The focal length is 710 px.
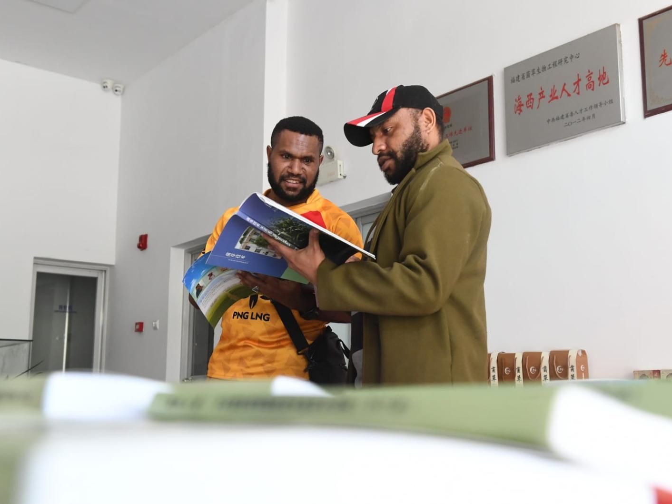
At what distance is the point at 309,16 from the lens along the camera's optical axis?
15.9 feet

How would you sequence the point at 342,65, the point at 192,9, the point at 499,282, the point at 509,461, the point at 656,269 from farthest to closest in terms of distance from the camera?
1. the point at 192,9
2. the point at 342,65
3. the point at 499,282
4. the point at 656,269
5. the point at 509,461

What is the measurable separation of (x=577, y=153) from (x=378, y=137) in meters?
1.61

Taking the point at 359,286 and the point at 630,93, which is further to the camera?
the point at 630,93

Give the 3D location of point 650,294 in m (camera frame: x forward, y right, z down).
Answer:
(2.67, 1.18, 0.16)

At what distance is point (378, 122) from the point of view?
1635 millimetres

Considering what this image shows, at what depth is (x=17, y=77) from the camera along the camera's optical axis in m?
6.44

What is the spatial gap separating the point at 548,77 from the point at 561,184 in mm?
491

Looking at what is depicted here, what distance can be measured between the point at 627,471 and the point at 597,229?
2.83 meters

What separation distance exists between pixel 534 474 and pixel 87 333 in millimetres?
7084

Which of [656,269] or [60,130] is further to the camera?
[60,130]

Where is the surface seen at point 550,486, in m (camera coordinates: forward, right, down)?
(0.21, 0.06, 0.07)

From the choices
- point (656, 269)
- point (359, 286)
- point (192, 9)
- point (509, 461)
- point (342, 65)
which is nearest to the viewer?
point (509, 461)

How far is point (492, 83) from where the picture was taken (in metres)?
3.40

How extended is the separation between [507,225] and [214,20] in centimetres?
342

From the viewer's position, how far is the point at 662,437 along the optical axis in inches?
9.2

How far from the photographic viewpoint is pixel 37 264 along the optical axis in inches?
254

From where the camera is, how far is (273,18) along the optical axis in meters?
5.07

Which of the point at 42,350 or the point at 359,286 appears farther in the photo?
the point at 42,350

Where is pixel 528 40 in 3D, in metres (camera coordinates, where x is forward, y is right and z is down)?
(3.26, 0.88, -0.97)

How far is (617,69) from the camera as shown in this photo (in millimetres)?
2851

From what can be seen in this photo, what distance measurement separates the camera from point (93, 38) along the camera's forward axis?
5.99 meters

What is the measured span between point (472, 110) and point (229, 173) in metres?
2.30
